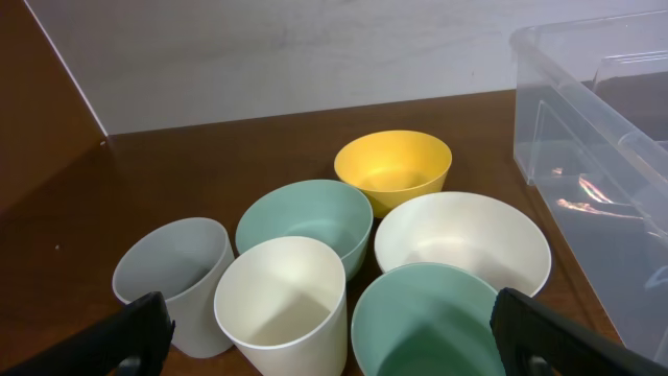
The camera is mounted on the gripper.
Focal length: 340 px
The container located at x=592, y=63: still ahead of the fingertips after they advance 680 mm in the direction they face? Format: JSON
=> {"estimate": false}
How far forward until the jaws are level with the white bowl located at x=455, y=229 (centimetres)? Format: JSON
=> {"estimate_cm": 18.0}
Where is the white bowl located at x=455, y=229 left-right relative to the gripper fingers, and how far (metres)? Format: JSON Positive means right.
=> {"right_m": 0.105}
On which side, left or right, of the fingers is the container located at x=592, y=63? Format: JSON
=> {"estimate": "right"}
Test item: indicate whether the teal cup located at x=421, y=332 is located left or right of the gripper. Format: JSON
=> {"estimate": "right"}
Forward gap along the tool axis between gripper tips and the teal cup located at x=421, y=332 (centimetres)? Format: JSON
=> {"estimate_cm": 8.1}
